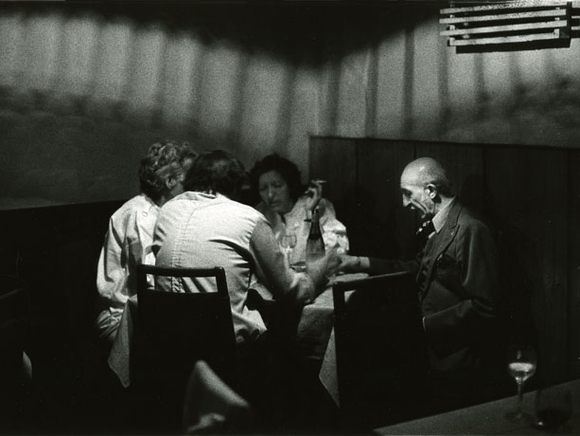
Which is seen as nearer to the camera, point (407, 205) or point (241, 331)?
point (241, 331)

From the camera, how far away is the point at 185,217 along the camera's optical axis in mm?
3181

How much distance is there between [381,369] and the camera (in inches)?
118

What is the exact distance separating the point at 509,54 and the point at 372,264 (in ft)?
4.49

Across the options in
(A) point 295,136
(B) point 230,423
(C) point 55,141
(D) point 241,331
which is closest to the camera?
(B) point 230,423

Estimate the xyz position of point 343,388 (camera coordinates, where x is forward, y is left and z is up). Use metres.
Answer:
(2.98, -0.19, -0.60)

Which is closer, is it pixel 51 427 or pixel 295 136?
pixel 51 427

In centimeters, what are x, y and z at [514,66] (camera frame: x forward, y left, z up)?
(433, -116, 78)

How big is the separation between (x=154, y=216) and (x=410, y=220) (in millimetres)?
1761

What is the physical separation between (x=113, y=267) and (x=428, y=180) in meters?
1.52

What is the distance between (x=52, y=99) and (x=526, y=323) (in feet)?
9.66

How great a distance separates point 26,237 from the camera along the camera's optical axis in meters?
4.61

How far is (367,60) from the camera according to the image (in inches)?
222

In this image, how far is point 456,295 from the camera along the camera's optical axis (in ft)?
11.5

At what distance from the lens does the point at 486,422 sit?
2.08 meters

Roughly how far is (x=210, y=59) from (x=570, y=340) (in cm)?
313

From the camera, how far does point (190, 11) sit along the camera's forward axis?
5.61 metres

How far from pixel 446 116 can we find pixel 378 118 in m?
0.74

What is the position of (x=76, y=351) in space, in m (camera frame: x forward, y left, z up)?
(4.61, 1.18, -0.73)

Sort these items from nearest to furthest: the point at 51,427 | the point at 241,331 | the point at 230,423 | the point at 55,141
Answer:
the point at 230,423 → the point at 241,331 → the point at 51,427 → the point at 55,141

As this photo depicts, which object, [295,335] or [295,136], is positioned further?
[295,136]

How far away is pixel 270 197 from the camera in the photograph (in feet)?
15.5

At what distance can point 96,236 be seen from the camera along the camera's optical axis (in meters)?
4.88
